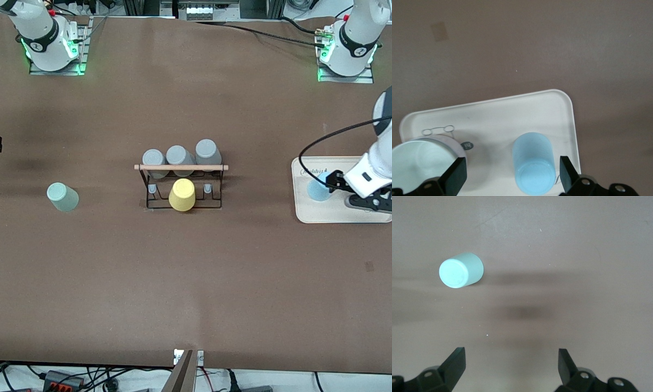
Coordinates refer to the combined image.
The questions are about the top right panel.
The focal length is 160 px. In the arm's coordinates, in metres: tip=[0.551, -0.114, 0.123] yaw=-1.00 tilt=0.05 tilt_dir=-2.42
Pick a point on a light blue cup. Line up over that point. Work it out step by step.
Light blue cup: at (533, 167)
Where the gripper would land: (517, 125)
Gap right in the picture ≈ 0.024 m
Gap up in the picture ≈ -0.033 m
Picture right, in the arm's axes = (cos(yaw), sin(yaw)) = (cos(-1.00), sin(-1.00)) = (0.540, -0.841)
Picture up, in the arm's axes = (-sin(yaw), cos(yaw)) = (0.841, 0.540)
Move = gap right × picture right + gap up × picture up = 0.024 × (0.540, -0.841) + (-0.033) × (0.841, 0.540) = (-0.015, -0.038) m
New position = tip + move = (0.551, -0.114) + (-0.015, -0.038) = (0.536, -0.152) m
Distance to move = √((-0.015)² + (-0.038)²) = 0.041 m
Already lined up (within 0.02 m)? 0.041 ≥ 0.02, so no
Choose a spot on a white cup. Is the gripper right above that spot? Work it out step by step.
White cup: at (416, 163)
Where the gripper would land: (517, 125)
Gap right in the picture ≈ -0.178 m
Gap up in the picture ≈ -0.060 m
Picture right, in the arm's axes = (cos(yaw), sin(yaw)) = (cos(-1.00), sin(-1.00)) = (0.540, -0.841)
Picture up, in the arm's axes = (-sin(yaw), cos(yaw)) = (0.841, 0.540)
Move = gap right × picture right + gap up × picture up = -0.178 × (0.540, -0.841) + (-0.060) × (0.841, 0.540) = (-0.147, 0.117) m
New position = tip + move = (0.551, -0.114) + (-0.147, 0.117) = (0.404, 0.003) m
Distance to move = √((-0.147)² + 0.117²) = 0.188 m
Lined up (within 0.02 m)? 0.188 ≥ 0.02, so no
